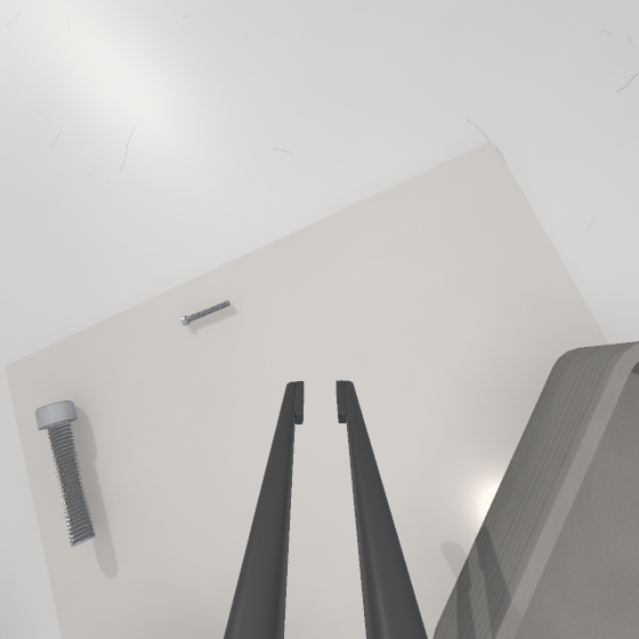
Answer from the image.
In the wrist camera view, aligning the jaws with the bolt at <64, 451> takes a move of 12.0 centimeters left and 6.0 centimeters down.
The bolt at <203, 313> lies ahead of the gripper tips, along the gripper axis, by 6.0 centimeters.
The planar move that aligns the end effector with pixel <171, 417> is 7.1 centimeters left and 5.0 centimeters down.
Using the gripper's own axes, the move from the fingertips to pixel <325, 183> is 0.4 centimeters right, 4.5 centimeters up and 9.6 centimeters forward.
Along the gripper's pointing direction, the bolt at <64, 451> lies ahead of the fingertips by 2.2 centimeters.
The side offset from the fingertips to the bolt at <203, 313> works out to 5.6 centimeters left.
Depth-wise, along the approach, pixel <171, 417> lies in front of the fingers by 3.3 centimeters.
